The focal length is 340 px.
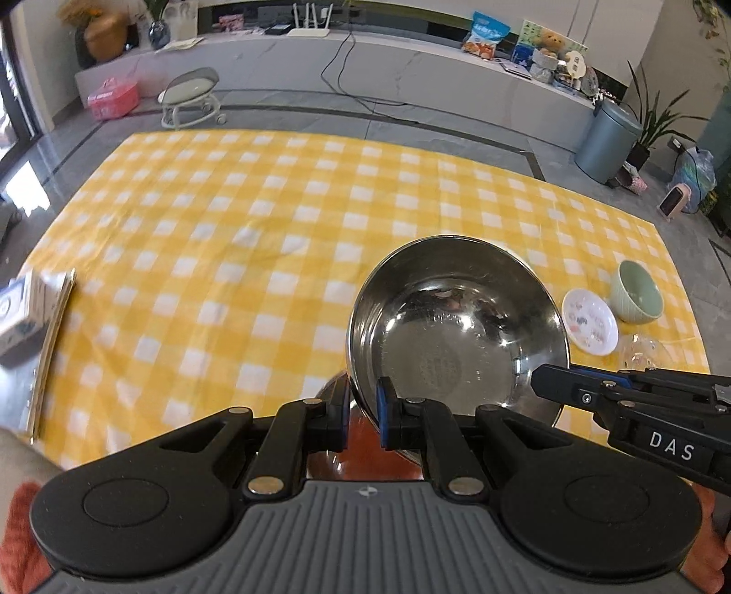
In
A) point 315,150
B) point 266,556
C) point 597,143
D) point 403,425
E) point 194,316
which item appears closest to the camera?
point 266,556

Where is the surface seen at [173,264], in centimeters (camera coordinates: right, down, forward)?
(-23.6, -5.0, 36.7)

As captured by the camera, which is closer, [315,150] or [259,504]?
[259,504]

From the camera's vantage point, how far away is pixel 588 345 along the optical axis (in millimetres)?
364

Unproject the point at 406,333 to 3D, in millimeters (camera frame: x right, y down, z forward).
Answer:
(23, 16, 194)

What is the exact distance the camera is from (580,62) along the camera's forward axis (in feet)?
3.88

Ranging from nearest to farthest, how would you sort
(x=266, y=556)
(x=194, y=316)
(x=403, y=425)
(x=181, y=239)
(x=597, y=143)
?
(x=266, y=556) < (x=403, y=425) < (x=194, y=316) < (x=181, y=239) < (x=597, y=143)

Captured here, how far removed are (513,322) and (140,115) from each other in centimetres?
202.5

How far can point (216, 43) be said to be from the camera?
1213mm

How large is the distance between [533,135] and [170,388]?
1.87 meters

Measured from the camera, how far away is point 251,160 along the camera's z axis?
0.48 metres

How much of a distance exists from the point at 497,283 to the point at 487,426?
128 millimetres

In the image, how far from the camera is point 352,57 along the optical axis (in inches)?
50.98

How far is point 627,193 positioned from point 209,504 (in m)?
2.08

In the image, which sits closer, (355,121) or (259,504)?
(259,504)

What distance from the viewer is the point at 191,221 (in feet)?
1.33

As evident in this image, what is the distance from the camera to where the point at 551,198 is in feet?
1.71

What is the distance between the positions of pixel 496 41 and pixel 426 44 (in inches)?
14.52

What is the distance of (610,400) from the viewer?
12.1 cm

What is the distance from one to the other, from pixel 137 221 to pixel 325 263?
11.45 inches

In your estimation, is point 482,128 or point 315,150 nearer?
point 315,150

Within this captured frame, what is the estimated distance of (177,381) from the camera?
0.30m

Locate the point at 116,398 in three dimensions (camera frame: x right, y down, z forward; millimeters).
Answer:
(-258, 96, 273)
